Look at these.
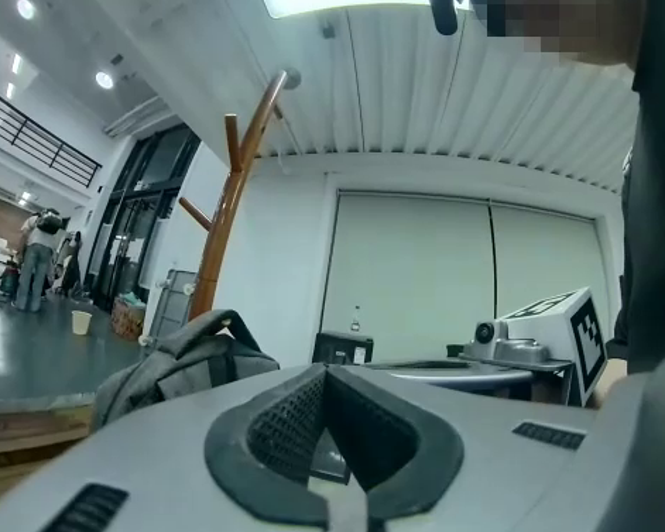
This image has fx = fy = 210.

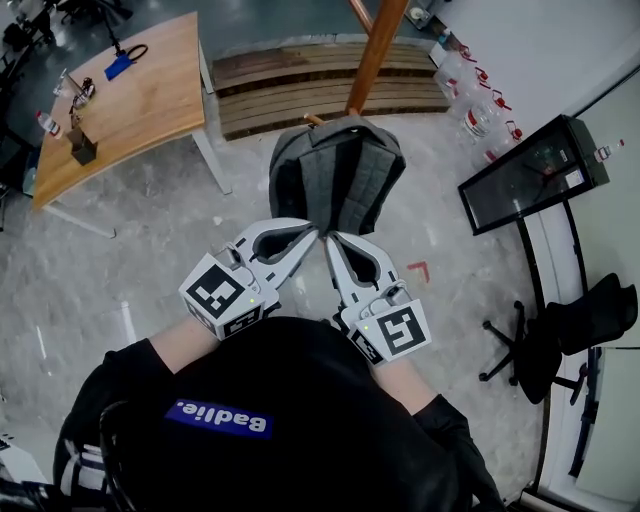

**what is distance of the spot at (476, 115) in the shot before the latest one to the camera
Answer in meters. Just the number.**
1.37

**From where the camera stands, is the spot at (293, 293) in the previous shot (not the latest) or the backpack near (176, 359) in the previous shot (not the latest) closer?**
backpack near (176, 359) in the previous shot (not the latest)

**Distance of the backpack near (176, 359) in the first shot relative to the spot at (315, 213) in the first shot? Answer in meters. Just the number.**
2.12

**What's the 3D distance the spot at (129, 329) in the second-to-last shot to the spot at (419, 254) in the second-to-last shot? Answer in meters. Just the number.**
3.73

